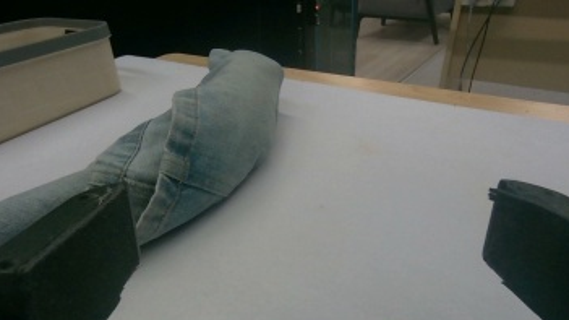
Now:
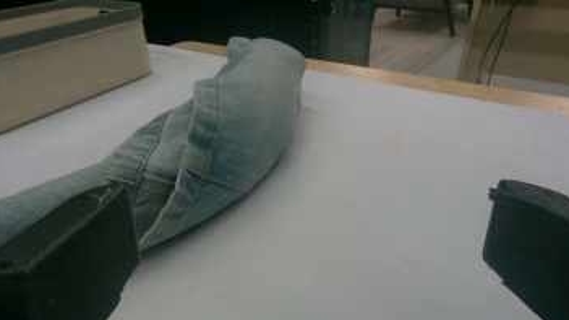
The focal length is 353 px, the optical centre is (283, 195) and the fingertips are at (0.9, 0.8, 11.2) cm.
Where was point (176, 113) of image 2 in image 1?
[156, 122]
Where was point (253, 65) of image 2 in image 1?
[231, 76]
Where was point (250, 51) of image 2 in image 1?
[229, 62]
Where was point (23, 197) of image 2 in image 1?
[9, 203]
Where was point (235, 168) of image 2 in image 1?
[213, 172]
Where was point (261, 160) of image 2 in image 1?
[239, 164]
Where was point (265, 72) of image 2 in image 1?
[242, 82]
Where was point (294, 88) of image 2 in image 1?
[271, 97]
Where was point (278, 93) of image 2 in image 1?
[255, 102]
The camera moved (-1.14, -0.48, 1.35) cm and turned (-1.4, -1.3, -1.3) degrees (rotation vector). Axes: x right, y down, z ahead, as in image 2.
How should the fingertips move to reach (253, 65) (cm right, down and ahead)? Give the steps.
In image 1: (231, 76)
Lens distortion: small, but the point shifts too little to triangulate reliably
Depth by eye ~ 28.5 cm
Right of the camera = (x - centre x) * depth / focal length = (253 - 283) * 28.5 / 353 = -2.4 cm
Down from the camera = (y - centre y) * depth / focal length = (65 - 195) * 28.5 / 353 = -10.5 cm
From the fingertips = (right, down, depth) - fingertips = (-2.4, -10.5, 28.5) - (0.9, 0.8, 11.2) = (-3.3, -11.3, 17.3) cm
If I closed now, would that point be between the fingertips? no
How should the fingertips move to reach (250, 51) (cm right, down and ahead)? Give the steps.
In image 1: (229, 62)
Lens distortion: small, but the point shifts too little to triangulate reliably
Depth by eye ~ 31.5 cm
Right of the camera ~ -3.0 cm
Down from the camera ~ -13.0 cm
From the fingertips = (right, down, depth) - fingertips = (-3.0, -13.0, 31.5) - (0.9, 0.8, 11.2) = (-3.9, -13.8, 20.3) cm
If I closed now, would that point be between the fingertips? no
